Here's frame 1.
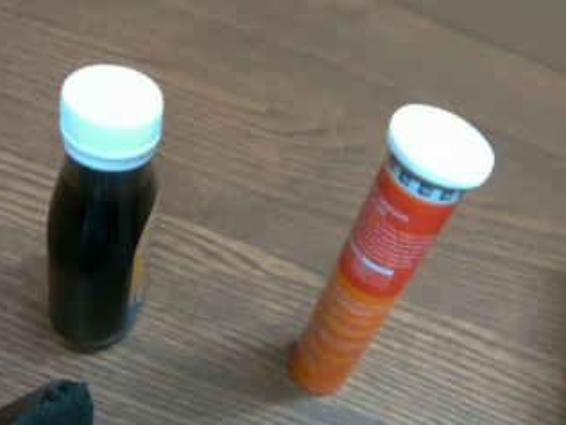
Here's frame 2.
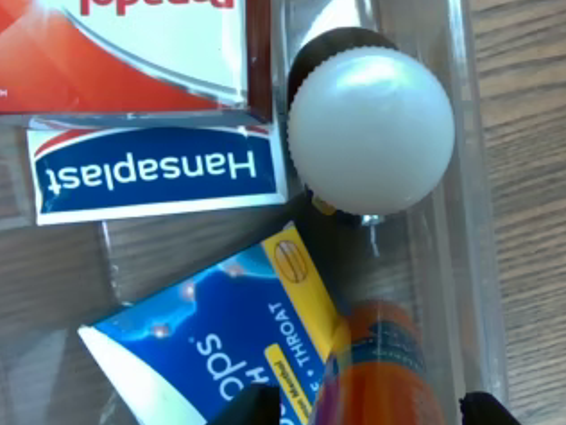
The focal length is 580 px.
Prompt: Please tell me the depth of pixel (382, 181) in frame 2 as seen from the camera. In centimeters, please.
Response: 10.1

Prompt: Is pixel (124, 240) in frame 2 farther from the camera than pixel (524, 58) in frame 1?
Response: no

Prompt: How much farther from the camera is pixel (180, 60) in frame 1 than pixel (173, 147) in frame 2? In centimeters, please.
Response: 22.9

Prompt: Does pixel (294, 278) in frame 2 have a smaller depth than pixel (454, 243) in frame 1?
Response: yes

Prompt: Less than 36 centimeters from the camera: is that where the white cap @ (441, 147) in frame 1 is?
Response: yes

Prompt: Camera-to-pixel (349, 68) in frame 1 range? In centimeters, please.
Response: 45.7

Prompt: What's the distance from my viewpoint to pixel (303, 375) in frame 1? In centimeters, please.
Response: 25.2

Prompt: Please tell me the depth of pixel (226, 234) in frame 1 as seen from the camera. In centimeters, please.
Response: 30.8

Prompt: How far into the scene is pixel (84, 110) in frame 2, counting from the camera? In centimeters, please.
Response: 14.6

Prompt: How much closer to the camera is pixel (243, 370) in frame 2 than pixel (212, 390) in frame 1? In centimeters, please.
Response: 5.3

